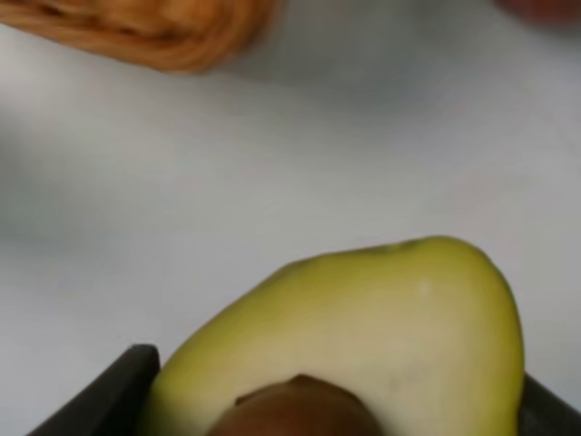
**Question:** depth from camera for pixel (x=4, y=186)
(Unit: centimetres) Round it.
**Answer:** Maybe 26 centimetres.

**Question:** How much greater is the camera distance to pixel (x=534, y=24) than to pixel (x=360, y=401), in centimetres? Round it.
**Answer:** Roughly 13 centimetres.

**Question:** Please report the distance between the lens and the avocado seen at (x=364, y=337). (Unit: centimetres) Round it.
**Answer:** Depth: 10 centimetres.

